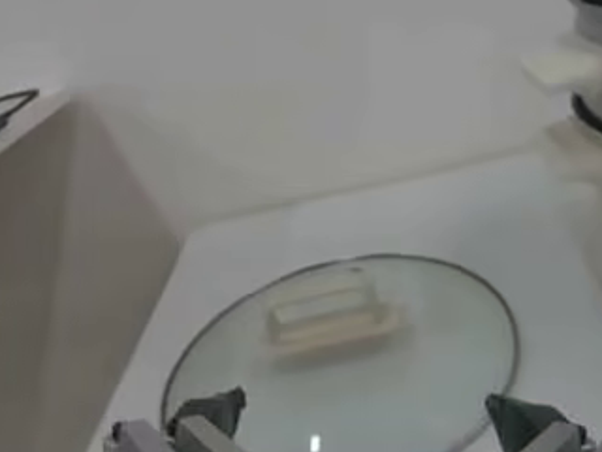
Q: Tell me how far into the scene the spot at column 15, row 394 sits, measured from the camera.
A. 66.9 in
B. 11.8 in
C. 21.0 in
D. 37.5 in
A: D.
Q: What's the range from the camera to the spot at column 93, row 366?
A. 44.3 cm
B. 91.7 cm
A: B.
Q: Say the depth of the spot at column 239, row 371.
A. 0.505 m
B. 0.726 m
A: A.
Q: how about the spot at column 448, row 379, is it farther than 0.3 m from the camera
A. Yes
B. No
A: A.
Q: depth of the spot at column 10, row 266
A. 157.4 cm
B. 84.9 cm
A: B.
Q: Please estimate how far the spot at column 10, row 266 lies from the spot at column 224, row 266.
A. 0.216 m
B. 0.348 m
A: B.
